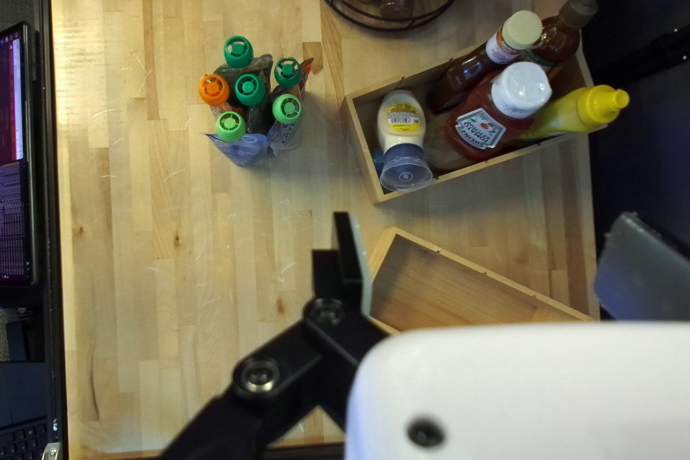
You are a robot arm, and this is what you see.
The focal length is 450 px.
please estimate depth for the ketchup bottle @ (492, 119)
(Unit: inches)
Around 19.5 in.
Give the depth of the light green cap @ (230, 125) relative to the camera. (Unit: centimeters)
Around 48.8 cm.
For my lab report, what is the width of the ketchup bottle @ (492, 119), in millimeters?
Around 71 mm.
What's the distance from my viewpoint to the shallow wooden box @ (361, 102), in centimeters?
Around 60.7 cm.
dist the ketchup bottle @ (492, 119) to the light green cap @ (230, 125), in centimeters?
Around 28.8 cm.
